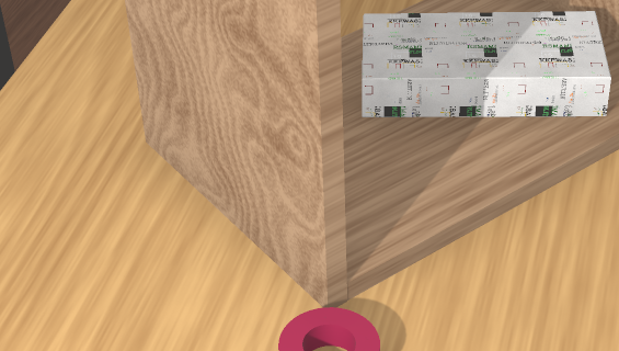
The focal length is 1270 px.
Q: Find which of the box at pixel (483, 65) and the surface at (336, 36) lies farther from the camera.
A) the surface at (336, 36) B) the box at pixel (483, 65)
A: B)
Q: Find which of the surface at (527, 324) and the surface at (509, 35) lies farther from the camera.
A) the surface at (509, 35) B) the surface at (527, 324)
A: A)
Q: In the actual world, the surface at (509, 35) is how far from the box at pixel (483, 65)?
A) 6.4 centimeters B) 4.4 centimeters C) 13.2 centimeters D) 9.2 centimeters
A: B)
